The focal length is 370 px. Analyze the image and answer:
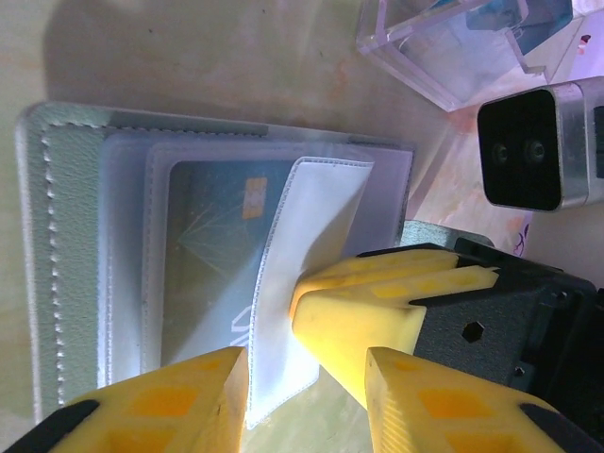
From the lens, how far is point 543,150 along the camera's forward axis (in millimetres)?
127

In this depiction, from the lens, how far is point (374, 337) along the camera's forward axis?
0.10m

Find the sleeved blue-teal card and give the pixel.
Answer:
(211,254)

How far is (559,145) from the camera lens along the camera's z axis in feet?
0.39

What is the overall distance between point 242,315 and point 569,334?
97 mm

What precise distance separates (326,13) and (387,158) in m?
0.07

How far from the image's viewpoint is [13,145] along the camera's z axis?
6.3 centimetres

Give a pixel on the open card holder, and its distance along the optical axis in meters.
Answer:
[65,245], 0.074 meters

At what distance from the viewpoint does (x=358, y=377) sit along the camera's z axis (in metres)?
0.10

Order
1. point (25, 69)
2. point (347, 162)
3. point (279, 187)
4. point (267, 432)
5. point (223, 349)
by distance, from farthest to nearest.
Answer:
1. point (267, 432)
2. point (347, 162)
3. point (279, 187)
4. point (223, 349)
5. point (25, 69)

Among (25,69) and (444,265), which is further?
(444,265)

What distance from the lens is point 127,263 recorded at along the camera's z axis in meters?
0.08

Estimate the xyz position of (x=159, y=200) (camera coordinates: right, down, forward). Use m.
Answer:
(-0.031, -0.006, 0.080)

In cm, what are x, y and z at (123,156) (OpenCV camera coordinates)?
(-3.6, -1.4, 7.4)

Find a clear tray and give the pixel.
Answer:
(444, 48)

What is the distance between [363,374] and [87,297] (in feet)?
0.24

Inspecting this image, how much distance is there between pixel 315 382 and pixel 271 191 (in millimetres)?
113

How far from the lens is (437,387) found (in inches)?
2.77

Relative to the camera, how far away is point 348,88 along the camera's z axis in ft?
0.43

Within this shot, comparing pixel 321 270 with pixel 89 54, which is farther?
pixel 321 270
